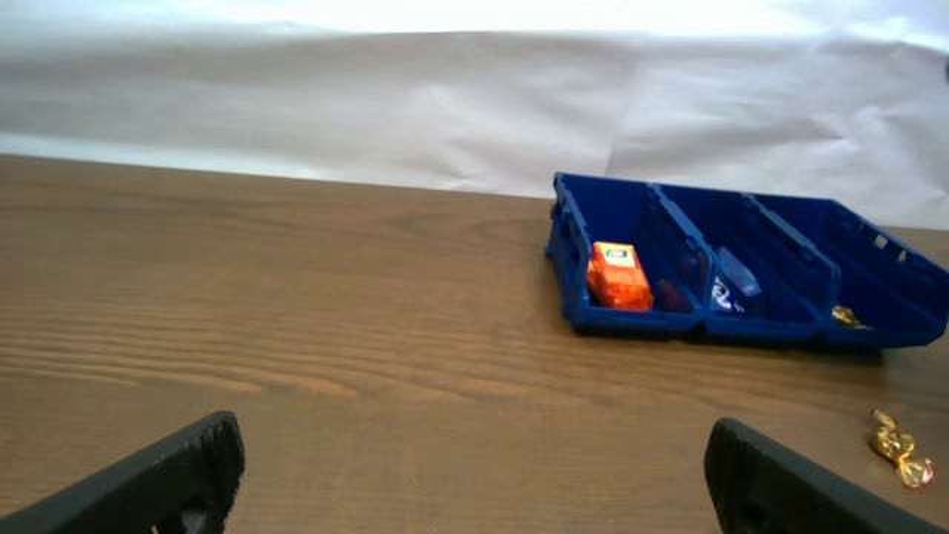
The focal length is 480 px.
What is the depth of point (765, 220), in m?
0.44
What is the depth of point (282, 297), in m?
0.41
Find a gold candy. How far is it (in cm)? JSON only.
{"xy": [891, 442], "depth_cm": 31.5}
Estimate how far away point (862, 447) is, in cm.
32.4
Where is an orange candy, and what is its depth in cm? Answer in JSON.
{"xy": [617, 282], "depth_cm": 38.7}
